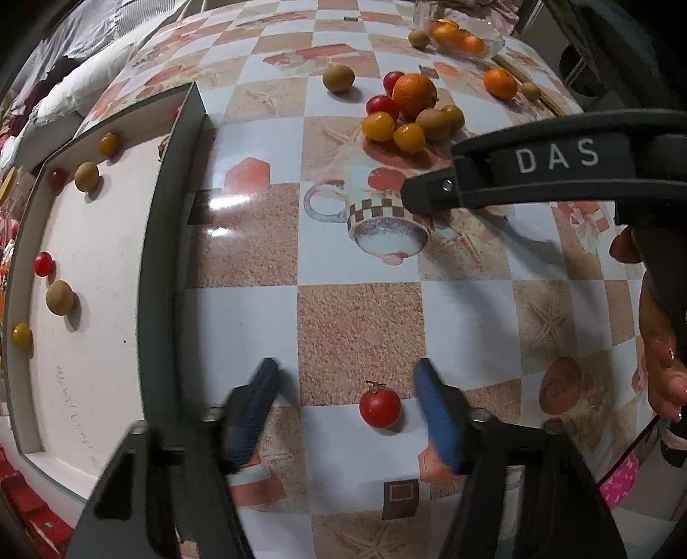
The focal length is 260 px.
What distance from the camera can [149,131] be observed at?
0.149 m

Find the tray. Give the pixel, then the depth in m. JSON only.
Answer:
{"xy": [165, 267], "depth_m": 0.119}

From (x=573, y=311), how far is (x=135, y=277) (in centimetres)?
30.2

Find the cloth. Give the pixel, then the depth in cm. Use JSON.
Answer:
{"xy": [361, 327], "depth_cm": 13.4}

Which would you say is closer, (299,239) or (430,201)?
(430,201)

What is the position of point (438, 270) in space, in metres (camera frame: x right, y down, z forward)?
(0.052, -0.013, 0.144)

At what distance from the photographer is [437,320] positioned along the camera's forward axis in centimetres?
13.8

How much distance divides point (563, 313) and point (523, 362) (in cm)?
5.6

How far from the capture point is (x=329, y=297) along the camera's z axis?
0.447ft

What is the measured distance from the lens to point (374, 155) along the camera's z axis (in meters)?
0.158

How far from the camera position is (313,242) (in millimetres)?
142

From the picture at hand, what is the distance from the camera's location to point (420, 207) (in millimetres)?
123

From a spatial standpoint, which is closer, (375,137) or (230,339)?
(230,339)

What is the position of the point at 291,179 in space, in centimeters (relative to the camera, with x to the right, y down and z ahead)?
(-3.4, -7.0, 14.9)

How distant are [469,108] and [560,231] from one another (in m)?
0.137

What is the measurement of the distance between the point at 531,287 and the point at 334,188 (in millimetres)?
145

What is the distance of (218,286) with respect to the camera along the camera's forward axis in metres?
0.133

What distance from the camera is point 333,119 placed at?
163mm

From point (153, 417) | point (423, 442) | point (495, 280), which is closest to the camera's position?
point (153, 417)
